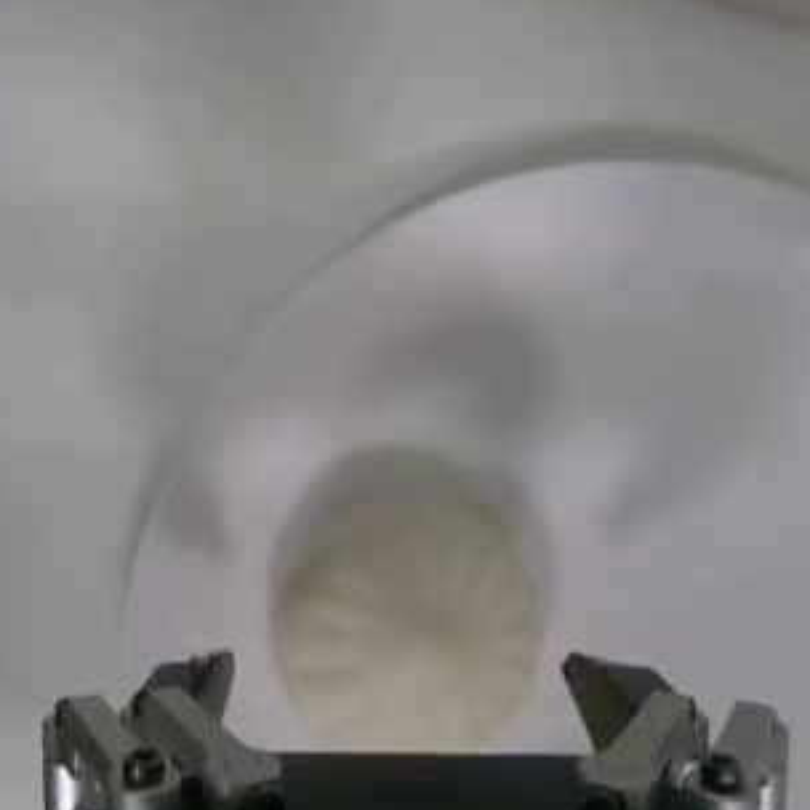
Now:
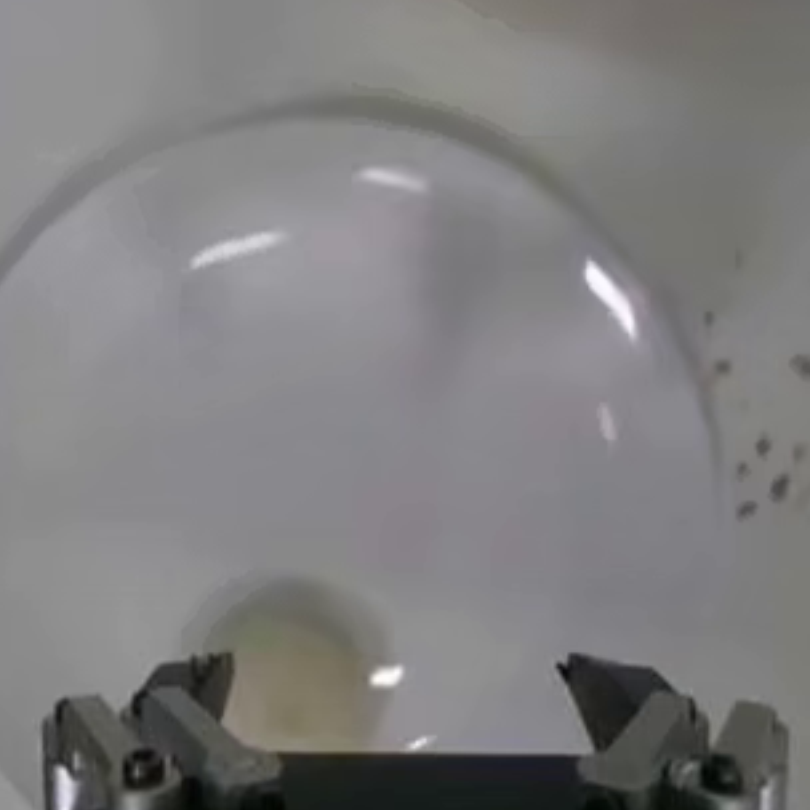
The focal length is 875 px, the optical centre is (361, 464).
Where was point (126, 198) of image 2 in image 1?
[349, 285]
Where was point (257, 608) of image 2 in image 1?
hidden
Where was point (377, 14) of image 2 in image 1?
[619, 36]
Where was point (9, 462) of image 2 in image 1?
[221, 627]
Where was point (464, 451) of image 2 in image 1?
[785, 566]
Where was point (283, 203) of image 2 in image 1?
[538, 274]
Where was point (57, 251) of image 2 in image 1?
[268, 359]
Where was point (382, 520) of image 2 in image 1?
[688, 664]
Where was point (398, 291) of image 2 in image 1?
[684, 370]
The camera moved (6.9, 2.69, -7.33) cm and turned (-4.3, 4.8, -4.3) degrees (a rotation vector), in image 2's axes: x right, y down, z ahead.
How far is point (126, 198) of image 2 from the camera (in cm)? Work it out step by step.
In image 1: (349, 285)
Lens distortion: small
Corrected for the turn = (349, 285) rotated by (4.3, -4.8, 4.3) degrees = (291, 211)
Shift in x = 291 - 126 = 165 px
Pixels from centre = 291 - 361 = -70 px
Depth = (focal length * move right - pixels from centre * move ahead) / shift = (875 * 6.9 - (-70) * (-7.33)) / 165 = (6037.5 - 513.1) / 165 = 5524.4 / 165 = 33.5 cm
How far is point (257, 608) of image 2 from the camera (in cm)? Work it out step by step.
In image 1: hidden, so can't triangulate
Depth: about 36.3 cm
